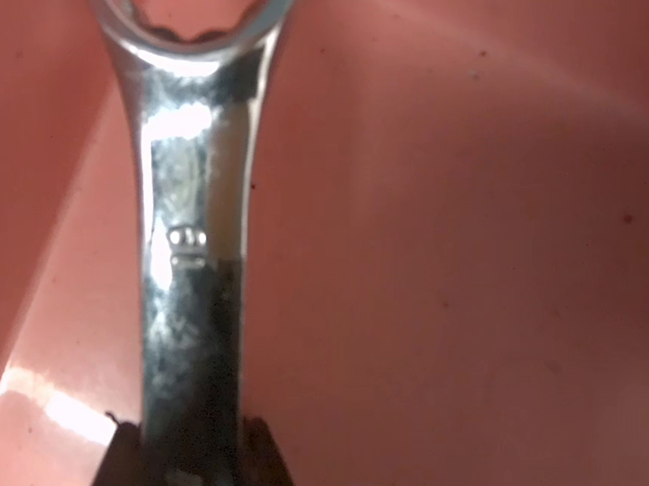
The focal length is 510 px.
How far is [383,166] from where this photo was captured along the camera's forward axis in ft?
0.315

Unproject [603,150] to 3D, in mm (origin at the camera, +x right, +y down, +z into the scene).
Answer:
(45, -16, 100)

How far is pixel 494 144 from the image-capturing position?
97mm

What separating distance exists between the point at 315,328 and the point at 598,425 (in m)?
0.050

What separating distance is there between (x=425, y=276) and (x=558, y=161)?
29 millimetres

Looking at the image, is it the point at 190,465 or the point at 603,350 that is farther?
the point at 603,350

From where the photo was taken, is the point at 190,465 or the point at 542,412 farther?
the point at 542,412

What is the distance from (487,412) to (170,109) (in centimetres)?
7.7

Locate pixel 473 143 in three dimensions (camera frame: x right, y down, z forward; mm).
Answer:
(25, -17, 97)

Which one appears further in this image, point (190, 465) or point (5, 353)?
point (5, 353)

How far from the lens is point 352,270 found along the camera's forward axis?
0.327 feet

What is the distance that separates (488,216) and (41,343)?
3.46 inches

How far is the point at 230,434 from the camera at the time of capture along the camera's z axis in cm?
7.6

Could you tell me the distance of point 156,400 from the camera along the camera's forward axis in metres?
0.072

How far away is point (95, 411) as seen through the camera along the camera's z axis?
10.1 cm

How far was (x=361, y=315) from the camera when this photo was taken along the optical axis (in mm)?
101

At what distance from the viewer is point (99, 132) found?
89 millimetres

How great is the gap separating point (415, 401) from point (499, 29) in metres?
0.062

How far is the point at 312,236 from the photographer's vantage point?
9.8 centimetres

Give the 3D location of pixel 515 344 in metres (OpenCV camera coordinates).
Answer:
(0.032, 0.015, 0.105)

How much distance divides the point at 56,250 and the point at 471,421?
0.083 metres
